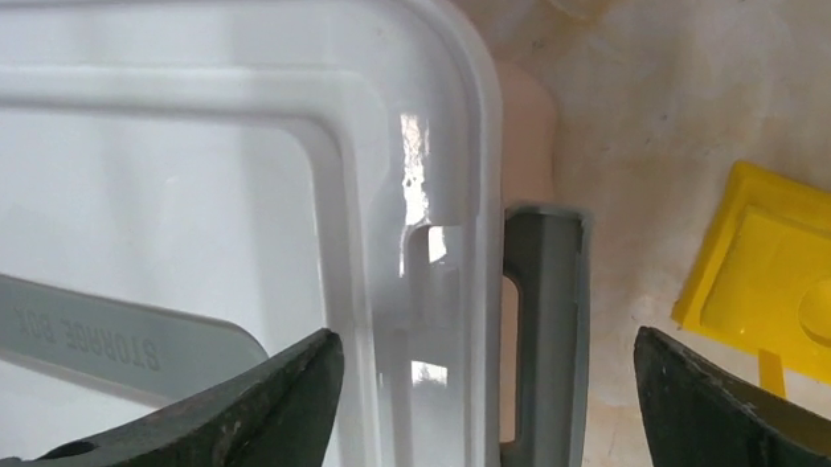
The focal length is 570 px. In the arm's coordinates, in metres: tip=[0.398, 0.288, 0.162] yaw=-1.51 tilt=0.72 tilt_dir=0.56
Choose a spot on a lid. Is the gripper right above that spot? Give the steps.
Lid: at (220, 138)
Spot straight below the gripper: (488, 339)
Offset right in the image ≈ -0.065 m
Offset up in the image ≈ 0.051 m
Image right, in the arm's axes = (cos(yaw), sin(yaw)) = (cos(-1.51), sin(-1.51)) = (0.061, -0.998)
Image up, in the arm's axes = (-sin(yaw), cos(yaw)) = (0.998, 0.061)
Move = offset right * image right + offset up * image up = -0.065 * (0.061, -0.998) + 0.051 * (0.998, 0.061) = (0.047, 0.068) m
New position = tip + move = (0.398, 0.288) + (0.047, 0.068) = (0.445, 0.356) m
Length of the move = sqrt(0.047^2 + 0.068^2) = 0.083 m
Lined up (within 0.02 m)? 0.083 >= 0.02, so no
